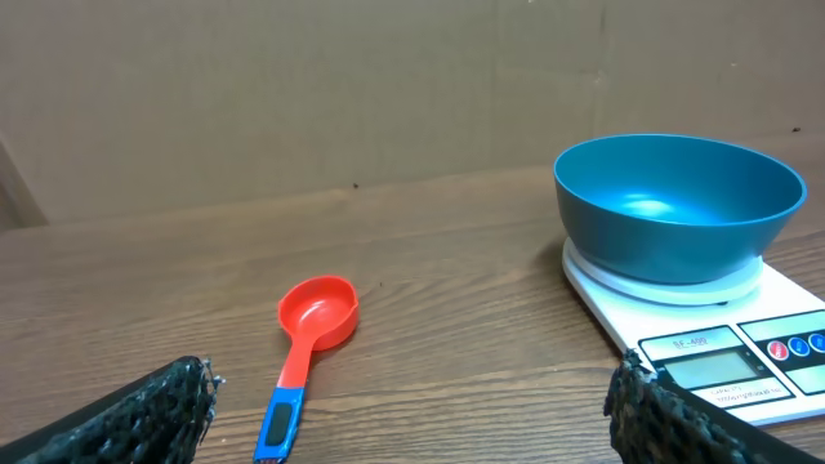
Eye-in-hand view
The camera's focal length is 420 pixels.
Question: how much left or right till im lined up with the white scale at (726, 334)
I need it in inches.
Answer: Right 8.4 inches.

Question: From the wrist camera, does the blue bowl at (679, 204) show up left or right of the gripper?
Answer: Right.

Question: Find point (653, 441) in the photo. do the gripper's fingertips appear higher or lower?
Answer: Higher.

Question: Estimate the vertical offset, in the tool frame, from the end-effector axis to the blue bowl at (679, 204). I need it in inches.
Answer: Down 2.9 inches.

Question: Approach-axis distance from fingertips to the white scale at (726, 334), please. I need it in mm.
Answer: 153 millimeters.

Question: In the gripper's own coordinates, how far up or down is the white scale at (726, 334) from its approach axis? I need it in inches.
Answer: Down 4.5 inches.

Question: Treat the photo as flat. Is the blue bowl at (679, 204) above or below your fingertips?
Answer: Above.

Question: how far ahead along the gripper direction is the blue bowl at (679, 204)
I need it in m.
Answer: 0.286 meters.

